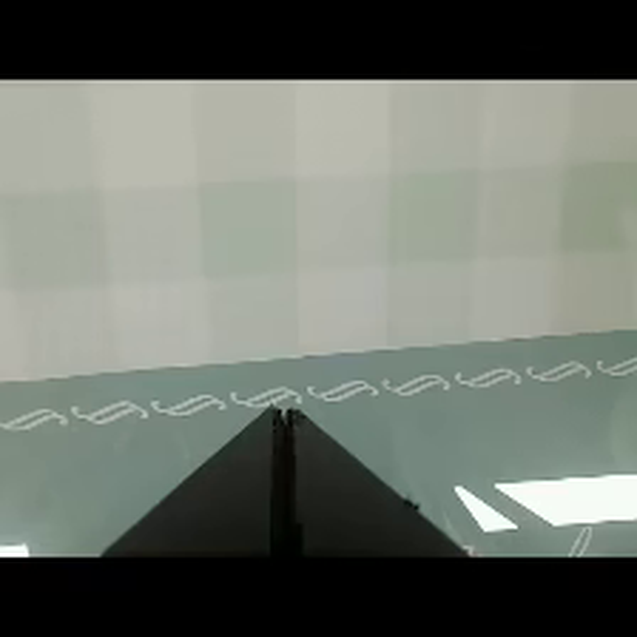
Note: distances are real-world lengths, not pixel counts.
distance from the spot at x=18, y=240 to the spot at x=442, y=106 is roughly 7 inches
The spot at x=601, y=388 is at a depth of 13 inches.
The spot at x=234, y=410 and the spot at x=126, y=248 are 3 inches apart.
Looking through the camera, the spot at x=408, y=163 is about 11 inches away.
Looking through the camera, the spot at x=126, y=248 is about 11 inches away.
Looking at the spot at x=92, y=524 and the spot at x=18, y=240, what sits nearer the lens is the spot at x=18, y=240.
